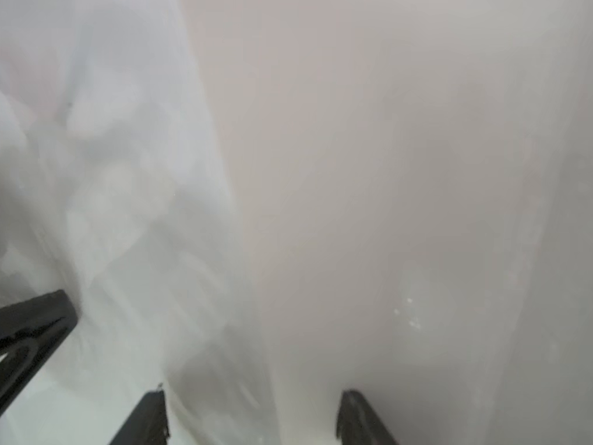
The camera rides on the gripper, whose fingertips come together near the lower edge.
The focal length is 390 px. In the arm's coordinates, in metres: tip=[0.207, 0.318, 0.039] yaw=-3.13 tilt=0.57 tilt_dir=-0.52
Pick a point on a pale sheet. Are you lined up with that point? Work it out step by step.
Pale sheet: pixel (428, 163)
Spot straight below the gripper: (287, 370)
Gap right in the picture ≈ 0.032 m
Gap up in the picture ≈ 0.058 m
Picture right, in the arm's axes = (cos(yaw), sin(yaw)) = (cos(-3.13), sin(-3.13)) = (-1.000, -0.012)
Picture up, in the arm's axes = (-sin(yaw), cos(yaw)) = (0.012, -1.000)
Move = gap right × picture right + gap up × picture up = 0.032 × (-1.000, -0.012) + 0.058 × (0.012, -1.000) = (-0.031, -0.058) m
Target = tip + move = (0.207, 0.318) + (-0.031, -0.058) = (0.176, 0.260) m
Distance to move = √((-0.031)² + (-0.058)²) = 0.066 m
Lined up (within 0.02 m)? 0.066 ≥ 0.02, so no
